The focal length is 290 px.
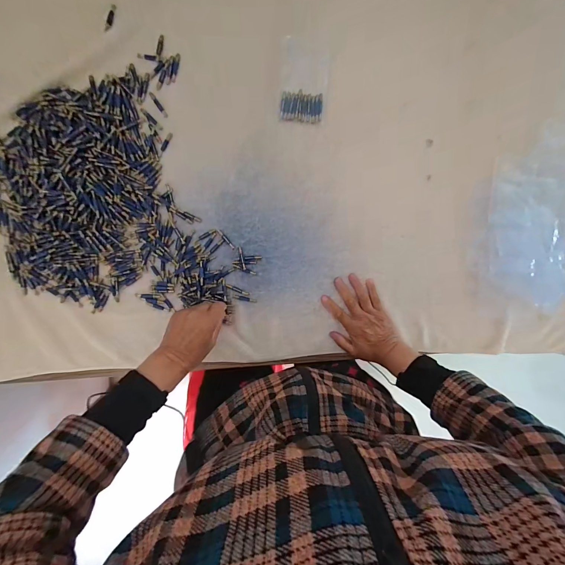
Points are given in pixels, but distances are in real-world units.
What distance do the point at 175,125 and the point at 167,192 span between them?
104 millimetres

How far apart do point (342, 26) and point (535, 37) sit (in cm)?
32.6

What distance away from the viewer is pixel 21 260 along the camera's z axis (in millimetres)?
457

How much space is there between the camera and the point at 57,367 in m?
0.488

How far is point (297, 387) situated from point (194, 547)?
21.2cm

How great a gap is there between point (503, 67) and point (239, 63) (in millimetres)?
428

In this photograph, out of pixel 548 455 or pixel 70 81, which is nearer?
pixel 548 455

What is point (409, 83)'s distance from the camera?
1.789 feet

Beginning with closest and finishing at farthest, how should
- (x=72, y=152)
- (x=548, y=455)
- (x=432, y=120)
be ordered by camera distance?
(x=548, y=455) → (x=72, y=152) → (x=432, y=120)

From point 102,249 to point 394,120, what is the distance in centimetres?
59.5

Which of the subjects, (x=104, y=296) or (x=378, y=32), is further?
(x=378, y=32)

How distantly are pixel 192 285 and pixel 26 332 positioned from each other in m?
0.285

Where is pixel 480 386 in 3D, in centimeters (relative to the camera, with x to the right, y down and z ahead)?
(25.9, 13.6, 36.9)

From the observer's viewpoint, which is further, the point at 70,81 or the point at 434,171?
the point at 434,171

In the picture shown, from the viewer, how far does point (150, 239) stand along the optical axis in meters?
0.468

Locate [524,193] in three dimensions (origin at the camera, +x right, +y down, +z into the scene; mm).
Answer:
(424, -156, 493)

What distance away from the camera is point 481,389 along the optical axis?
367 millimetres

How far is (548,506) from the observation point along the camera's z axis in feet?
0.542

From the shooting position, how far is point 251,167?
0.471 m

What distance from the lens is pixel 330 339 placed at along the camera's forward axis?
51.6cm

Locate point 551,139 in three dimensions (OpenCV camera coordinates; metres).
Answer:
(0.458, -0.244, 0.479)

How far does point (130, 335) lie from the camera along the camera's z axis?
0.485 metres

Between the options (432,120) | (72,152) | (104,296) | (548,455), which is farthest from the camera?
(432,120)
